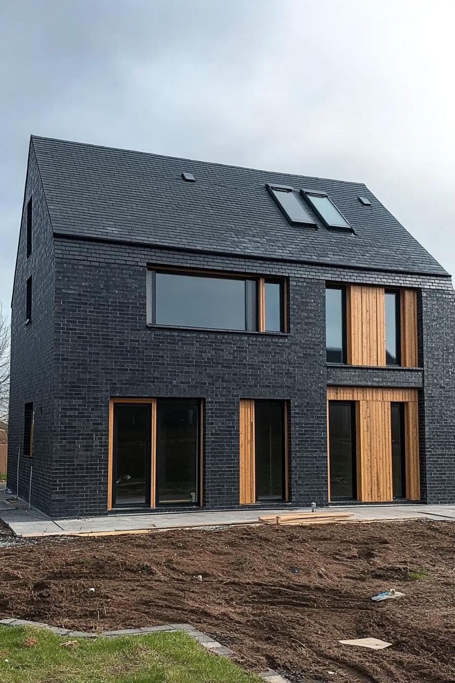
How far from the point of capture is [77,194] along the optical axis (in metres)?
13.7

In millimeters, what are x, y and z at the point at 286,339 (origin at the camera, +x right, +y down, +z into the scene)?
(1197, -36, 13992)

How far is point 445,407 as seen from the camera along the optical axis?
49.9 feet

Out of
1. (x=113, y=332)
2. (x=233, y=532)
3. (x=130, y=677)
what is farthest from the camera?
(x=113, y=332)

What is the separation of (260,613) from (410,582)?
7.06 feet

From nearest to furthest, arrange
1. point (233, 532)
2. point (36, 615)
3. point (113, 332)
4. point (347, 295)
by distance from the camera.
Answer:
point (36, 615) → point (233, 532) → point (113, 332) → point (347, 295)

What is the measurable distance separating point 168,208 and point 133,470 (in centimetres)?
552

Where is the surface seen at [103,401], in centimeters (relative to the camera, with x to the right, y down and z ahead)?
(-222, 108, 1225)

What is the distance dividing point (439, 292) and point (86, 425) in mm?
8510

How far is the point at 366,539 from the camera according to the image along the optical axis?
9.80m

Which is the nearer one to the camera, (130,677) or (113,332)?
(130,677)

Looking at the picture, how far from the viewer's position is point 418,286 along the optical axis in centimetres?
1534

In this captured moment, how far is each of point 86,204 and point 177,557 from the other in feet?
25.5

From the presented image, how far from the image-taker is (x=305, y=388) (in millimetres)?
14031

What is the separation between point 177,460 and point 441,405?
6.15 meters

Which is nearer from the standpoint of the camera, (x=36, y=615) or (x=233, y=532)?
(x=36, y=615)

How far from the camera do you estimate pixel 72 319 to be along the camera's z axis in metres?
12.2

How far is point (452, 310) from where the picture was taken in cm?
1567

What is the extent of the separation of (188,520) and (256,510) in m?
2.06

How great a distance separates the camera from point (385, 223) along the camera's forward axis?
56.6 ft

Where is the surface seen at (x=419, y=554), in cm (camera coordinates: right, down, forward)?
(245, 272, 876)

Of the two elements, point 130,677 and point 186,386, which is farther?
point 186,386

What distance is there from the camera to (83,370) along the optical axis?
40.1 ft
